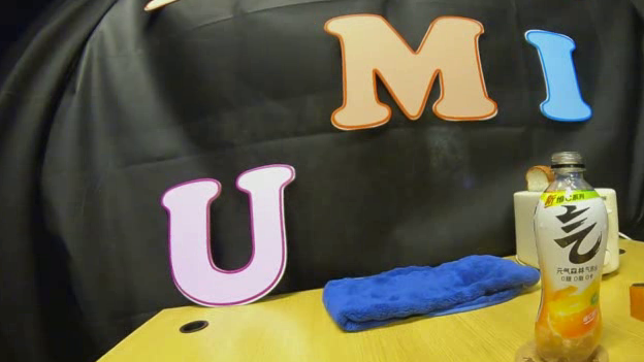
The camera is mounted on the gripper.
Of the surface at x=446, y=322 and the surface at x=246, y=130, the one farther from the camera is the surface at x=246, y=130.
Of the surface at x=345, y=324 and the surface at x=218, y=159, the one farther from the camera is the surface at x=218, y=159.
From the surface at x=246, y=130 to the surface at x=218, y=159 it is 3.8in.
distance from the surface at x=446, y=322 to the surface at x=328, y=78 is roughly 23.7in
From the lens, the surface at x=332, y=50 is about 28.0in away.
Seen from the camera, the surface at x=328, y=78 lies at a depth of 28.1in.
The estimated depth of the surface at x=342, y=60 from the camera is 27.5in.
